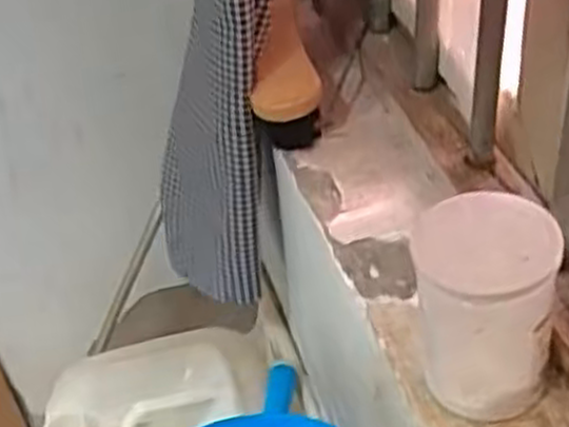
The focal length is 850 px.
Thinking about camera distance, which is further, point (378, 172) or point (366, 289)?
point (378, 172)

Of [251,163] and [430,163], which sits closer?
[430,163]

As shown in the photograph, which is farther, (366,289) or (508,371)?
(366,289)

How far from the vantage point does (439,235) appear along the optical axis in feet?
1.755

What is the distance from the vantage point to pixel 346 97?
886 millimetres

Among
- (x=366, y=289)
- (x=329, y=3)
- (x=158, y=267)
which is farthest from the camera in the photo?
(x=158, y=267)

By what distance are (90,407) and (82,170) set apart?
36.5cm

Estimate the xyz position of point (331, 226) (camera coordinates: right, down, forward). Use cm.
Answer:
(4.1, 1.1, 75.1)

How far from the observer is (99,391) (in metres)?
1.090

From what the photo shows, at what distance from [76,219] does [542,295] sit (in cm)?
92.8

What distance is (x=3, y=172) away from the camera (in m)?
1.297

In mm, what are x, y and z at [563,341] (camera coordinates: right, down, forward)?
(190, 87, 582)

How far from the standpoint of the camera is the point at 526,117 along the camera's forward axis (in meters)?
0.705

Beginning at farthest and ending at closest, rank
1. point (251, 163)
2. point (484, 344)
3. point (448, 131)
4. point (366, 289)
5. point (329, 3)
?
1. point (329, 3)
2. point (251, 163)
3. point (448, 131)
4. point (366, 289)
5. point (484, 344)

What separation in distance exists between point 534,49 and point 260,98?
0.942 feet

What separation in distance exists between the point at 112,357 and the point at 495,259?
28.68 inches

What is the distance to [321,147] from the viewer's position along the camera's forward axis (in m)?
0.859

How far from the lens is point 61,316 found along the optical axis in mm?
1342

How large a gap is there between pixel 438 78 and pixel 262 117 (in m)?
0.178

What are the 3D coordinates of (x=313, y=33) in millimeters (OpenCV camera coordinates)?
(37, -229, 1081)

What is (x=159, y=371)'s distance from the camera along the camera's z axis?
108.5 cm

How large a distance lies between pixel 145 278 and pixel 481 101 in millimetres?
701

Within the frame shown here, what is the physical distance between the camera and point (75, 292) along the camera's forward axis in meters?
1.334
